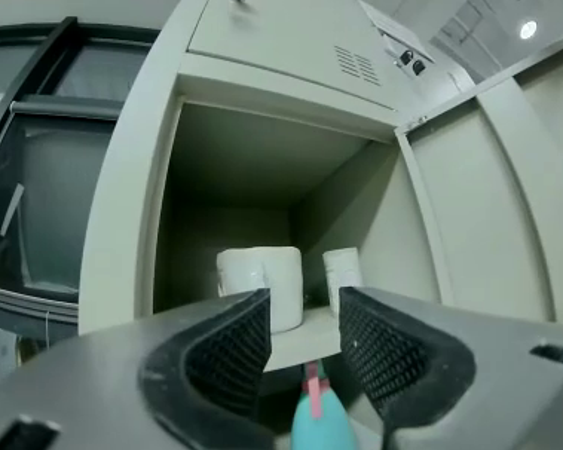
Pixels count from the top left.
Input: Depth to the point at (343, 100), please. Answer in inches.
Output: 8.4 in
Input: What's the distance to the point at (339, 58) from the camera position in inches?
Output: 9.4 in
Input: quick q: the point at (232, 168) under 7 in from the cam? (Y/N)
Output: N
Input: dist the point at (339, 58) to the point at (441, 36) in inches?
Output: 202.2 in
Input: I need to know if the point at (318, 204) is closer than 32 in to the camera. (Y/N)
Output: Y
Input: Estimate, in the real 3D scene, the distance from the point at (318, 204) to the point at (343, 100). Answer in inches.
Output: 10.7 in
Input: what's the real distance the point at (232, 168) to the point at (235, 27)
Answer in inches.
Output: 8.2 in
